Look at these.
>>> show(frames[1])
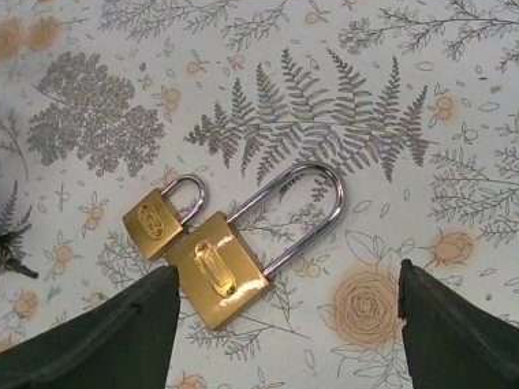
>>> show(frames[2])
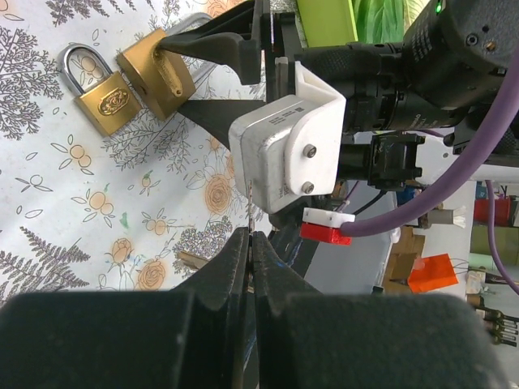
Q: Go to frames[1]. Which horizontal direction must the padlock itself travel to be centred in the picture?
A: right
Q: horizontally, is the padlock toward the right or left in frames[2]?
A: left
